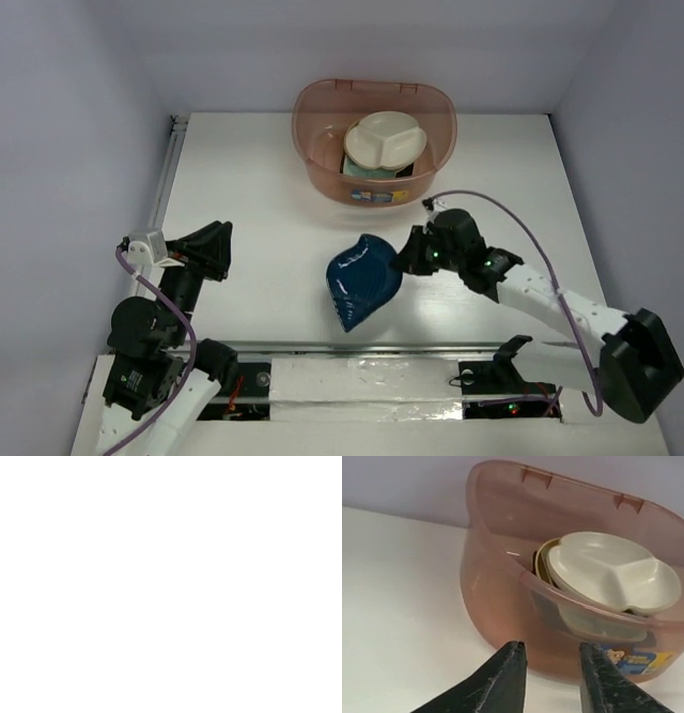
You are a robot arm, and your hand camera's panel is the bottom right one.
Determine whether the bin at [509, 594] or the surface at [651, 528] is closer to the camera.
the bin at [509, 594]
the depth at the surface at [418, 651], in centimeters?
~55.4cm
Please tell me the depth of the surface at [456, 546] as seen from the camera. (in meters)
~0.746m
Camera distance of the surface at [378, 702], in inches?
~19.2in
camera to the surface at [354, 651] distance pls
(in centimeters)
~52.7cm
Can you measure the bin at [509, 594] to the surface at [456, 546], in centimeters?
~25.2cm
